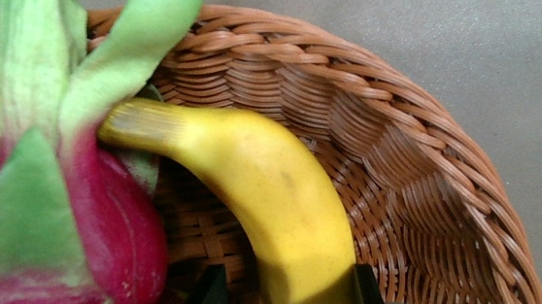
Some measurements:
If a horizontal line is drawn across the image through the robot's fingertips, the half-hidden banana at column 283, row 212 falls above it.
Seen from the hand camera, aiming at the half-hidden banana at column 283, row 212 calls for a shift up.
